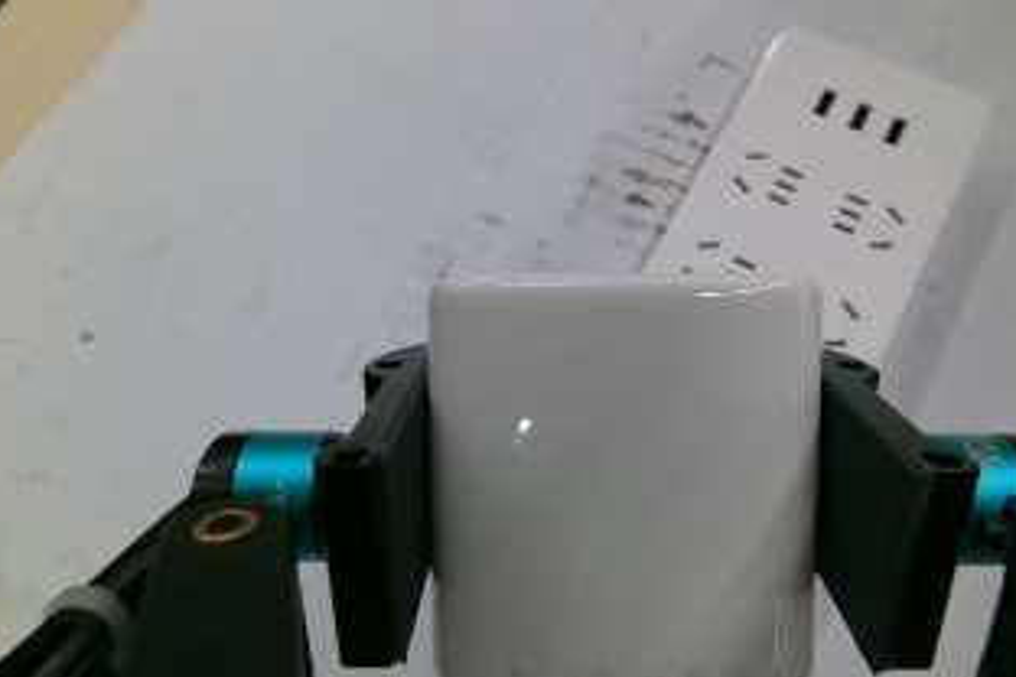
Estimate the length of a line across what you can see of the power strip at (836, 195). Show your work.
True size ~ 8.6 cm
Edge pixels: (716, 141), (936, 240)
Apparent size = sqrt((936 - 716)**2 + (240 - 141)**2) = 241 px
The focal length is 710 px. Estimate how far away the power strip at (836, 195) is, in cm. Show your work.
Distance = focal length * true size / apparent size = 710 * 8.6 / 241 = 25.3 cm
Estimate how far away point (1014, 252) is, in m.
0.276
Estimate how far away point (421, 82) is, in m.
0.318
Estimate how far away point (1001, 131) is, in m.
0.292
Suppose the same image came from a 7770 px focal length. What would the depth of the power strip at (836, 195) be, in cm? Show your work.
Distance = focal length * true size / apparent size = 7770 * 8.6 / 241 = 277.3 cm
